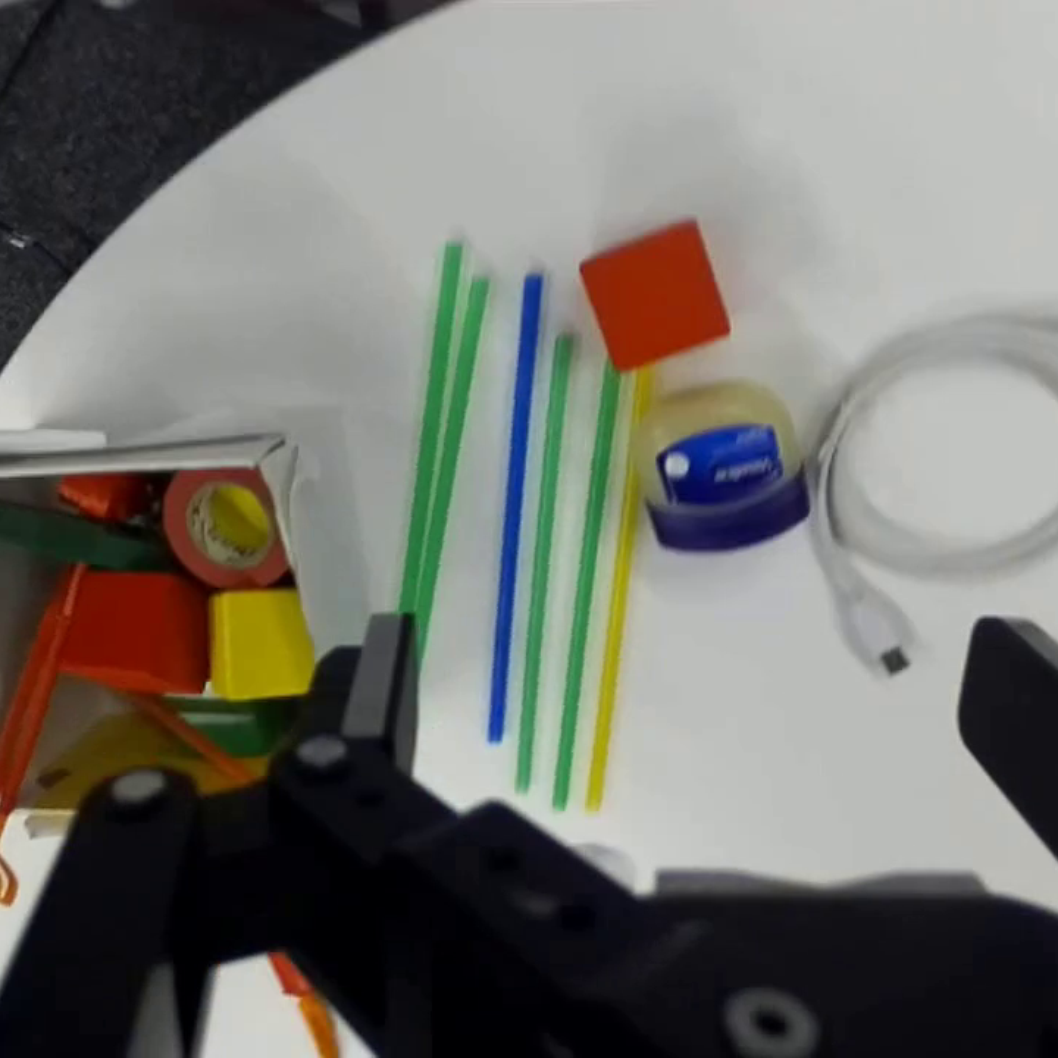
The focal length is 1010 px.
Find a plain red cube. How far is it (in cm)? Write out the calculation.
Location: (653, 296)
Edge pixels: (595, 318), (715, 274)
Apparent size = √((715 − 595)² + (318 − 274)²) = 128 px
Real size ≈ 5.1 cm
Distance from the camera = focal length × real size ÷ apparent size = 1010 × 5.1 ÷ 128 = 40.2 cm
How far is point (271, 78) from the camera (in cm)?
117.2
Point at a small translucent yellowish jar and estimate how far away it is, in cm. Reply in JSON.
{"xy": [723, 468], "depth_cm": 43.3}
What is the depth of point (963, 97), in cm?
40.9
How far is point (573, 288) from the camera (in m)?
0.464
